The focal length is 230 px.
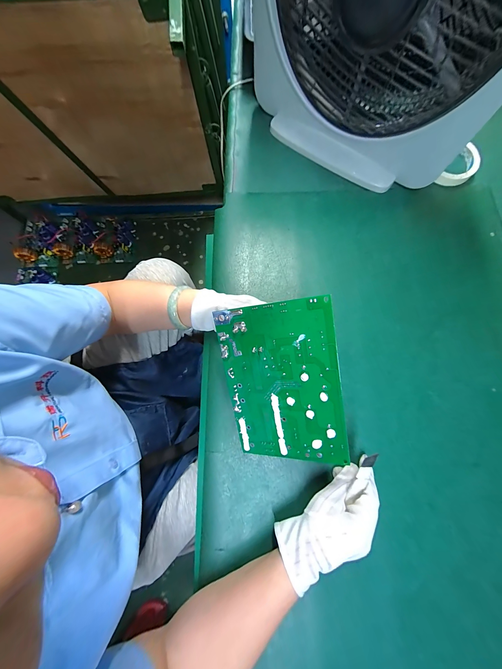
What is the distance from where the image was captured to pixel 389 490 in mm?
326

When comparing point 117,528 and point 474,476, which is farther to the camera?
point 474,476

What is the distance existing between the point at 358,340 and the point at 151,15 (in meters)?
0.625

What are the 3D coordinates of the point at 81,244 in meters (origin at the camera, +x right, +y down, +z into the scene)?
(-0.647, -0.345, 0.892)

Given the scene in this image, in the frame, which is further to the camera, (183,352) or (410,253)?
(183,352)

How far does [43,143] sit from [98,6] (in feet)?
1.260

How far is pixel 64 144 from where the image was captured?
2.005ft

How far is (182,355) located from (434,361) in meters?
0.461

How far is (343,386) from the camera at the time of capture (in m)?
0.357

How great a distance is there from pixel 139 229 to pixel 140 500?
3.110 ft

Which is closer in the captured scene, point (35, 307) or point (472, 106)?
point (35, 307)

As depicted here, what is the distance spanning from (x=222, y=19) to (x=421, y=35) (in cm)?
49.1

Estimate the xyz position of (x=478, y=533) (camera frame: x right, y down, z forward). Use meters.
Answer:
(0.298, 0.261, 0.306)

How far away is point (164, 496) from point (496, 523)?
1.612 feet

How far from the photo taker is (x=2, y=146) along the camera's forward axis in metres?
0.599

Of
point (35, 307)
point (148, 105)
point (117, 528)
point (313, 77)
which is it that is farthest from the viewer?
point (148, 105)

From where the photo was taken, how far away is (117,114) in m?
0.546

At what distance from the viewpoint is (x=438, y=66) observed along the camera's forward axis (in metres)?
0.284

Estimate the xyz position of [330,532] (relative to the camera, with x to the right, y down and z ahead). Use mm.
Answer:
(89, 223, 262)

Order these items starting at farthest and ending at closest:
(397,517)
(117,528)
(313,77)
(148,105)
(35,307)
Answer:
(148,105) > (313,77) > (397,517) > (117,528) > (35,307)

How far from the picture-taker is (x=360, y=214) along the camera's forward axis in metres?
0.412

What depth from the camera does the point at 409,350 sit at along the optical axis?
1.195 ft

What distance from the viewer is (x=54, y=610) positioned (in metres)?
0.201
